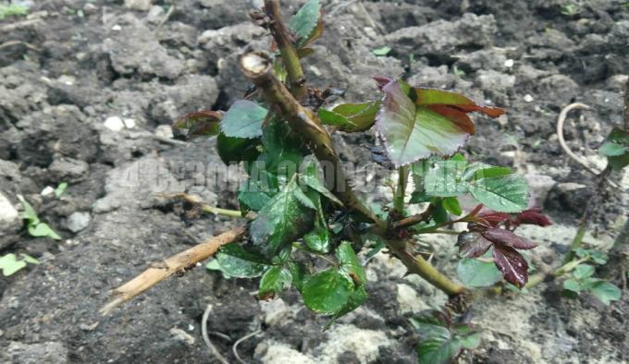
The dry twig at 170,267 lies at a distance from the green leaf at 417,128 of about 6 inches.
